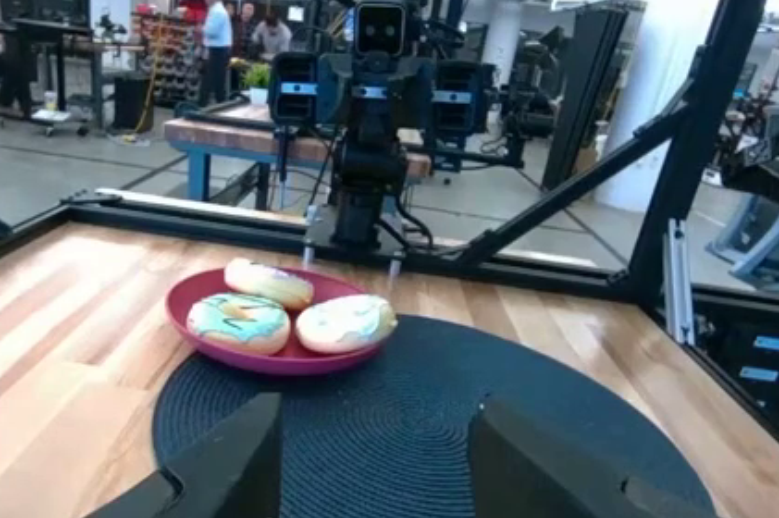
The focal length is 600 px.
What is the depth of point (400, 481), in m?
0.382
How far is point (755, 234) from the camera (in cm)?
278.8
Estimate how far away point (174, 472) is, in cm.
7.4
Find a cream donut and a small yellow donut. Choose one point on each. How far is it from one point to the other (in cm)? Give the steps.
Cream donut: at (243, 320), depth ≈ 49.5 cm
Small yellow donut: at (350, 320), depth ≈ 49.9 cm
Offset in the image plane ≈ 8.9 cm
Depth offset = 49.9 - 49.5 = 0.4 cm
Distance = √(offset in the image plane² + depth offset²) = √(8.9² + 0.4²) = 8.9 cm
